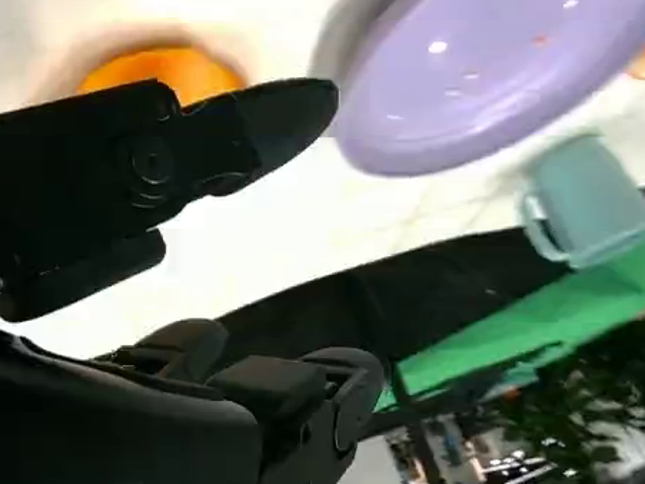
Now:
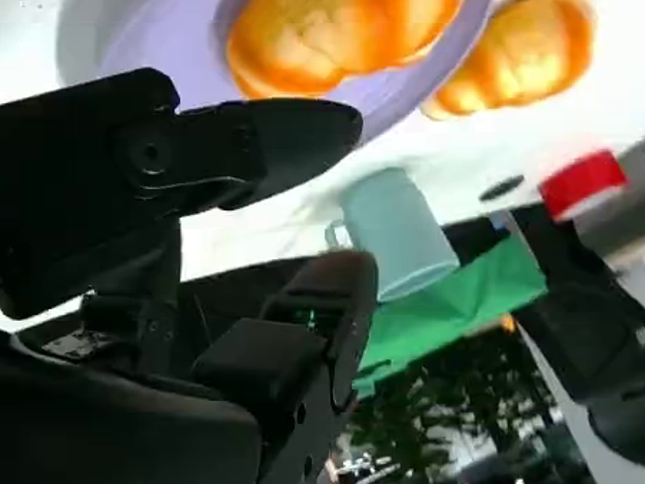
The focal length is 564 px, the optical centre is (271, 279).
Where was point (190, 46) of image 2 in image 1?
[431, 36]
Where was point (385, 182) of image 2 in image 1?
[577, 149]
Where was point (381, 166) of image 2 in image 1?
[576, 133]
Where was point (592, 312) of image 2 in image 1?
out of view
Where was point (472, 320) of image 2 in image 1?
out of view
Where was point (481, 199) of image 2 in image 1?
out of view
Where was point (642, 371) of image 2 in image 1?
out of view
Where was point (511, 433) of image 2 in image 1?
out of view
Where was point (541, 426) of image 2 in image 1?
out of view
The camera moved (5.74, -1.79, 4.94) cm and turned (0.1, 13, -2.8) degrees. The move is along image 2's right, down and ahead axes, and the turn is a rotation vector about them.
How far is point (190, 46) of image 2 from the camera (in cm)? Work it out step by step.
In image 1: (431, 36)
Lens distortion: small
Without the rotation = (431, 36) rotated by (-0.1, -13, 2.8) degrees = (310, 51)
Disparity in x = 310 - 190 = 120 px
Pixels from centre = 310 - 271 = 39 px
Depth = (focal length * move right - pixels from centre * move ahead) / disparity = (564 * 5.74 - 39 * 4.94) / 120 = (3237.36 - 192.66) / 120 = 3044.7 / 120 = 25.4 cm
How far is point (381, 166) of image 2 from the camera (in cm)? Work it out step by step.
In image 1: (576, 133)
Lens distortion: small
Without the rotation = (576, 133) rotated by (-0.1, -13, 2.8) degrees = (432, 158)
Disparity in x = 432 - 381 = 51 px
Pixels from centre = 432 - 271 = 161 px
Depth = (focal length * move right - pixels from centre * move ahead) / disparity = (564 * 5.74 - 161 * 4.94) / 51 = (3237.36 - 795.34) / 51 = 2442.02 / 51 = 47.9 cm
